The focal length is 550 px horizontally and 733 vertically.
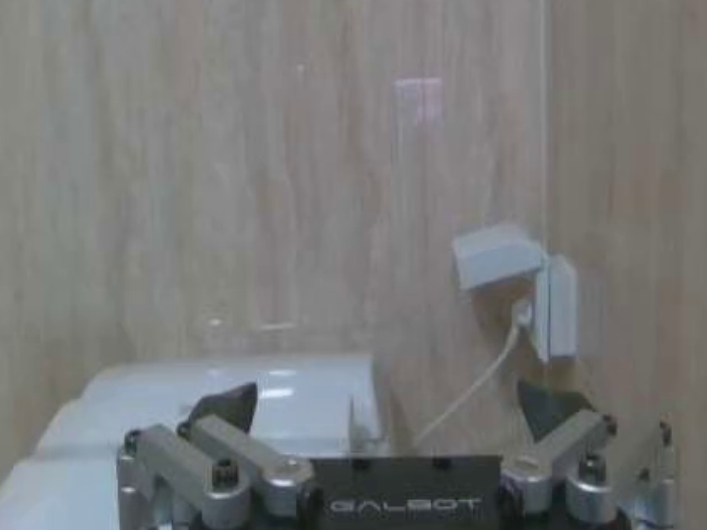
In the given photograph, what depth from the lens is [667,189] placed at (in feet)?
1.53

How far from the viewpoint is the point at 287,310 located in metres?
0.89

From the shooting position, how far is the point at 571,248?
72.6cm

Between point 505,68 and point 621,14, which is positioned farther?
point 505,68

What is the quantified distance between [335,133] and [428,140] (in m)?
0.14

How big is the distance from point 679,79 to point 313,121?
52.7 cm

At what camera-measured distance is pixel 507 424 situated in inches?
33.72

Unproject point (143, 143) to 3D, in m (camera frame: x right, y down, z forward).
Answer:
(-0.333, -0.146, 0.876)

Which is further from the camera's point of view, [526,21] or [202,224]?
[202,224]

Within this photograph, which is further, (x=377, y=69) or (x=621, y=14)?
(x=377, y=69)

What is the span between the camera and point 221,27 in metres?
0.84

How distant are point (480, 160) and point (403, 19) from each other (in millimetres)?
200

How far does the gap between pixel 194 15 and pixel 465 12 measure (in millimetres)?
417

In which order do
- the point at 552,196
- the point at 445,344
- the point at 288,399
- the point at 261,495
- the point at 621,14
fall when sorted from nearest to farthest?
1. the point at 261,495
2. the point at 621,14
3. the point at 288,399
4. the point at 552,196
5. the point at 445,344

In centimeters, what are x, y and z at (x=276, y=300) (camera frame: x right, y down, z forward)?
(-12.2, 4.2, 88.8)

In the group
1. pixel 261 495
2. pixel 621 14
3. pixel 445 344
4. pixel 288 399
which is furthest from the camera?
pixel 445 344

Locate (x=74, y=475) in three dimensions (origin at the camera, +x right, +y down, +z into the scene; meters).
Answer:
(-0.303, 0.171, 0.610)

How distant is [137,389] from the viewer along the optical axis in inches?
29.24

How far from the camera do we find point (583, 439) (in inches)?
5.94

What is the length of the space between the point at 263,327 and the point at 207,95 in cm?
29.0

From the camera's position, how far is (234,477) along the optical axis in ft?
0.45

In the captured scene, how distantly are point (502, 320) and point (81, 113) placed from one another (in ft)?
2.35

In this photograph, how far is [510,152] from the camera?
822 millimetres
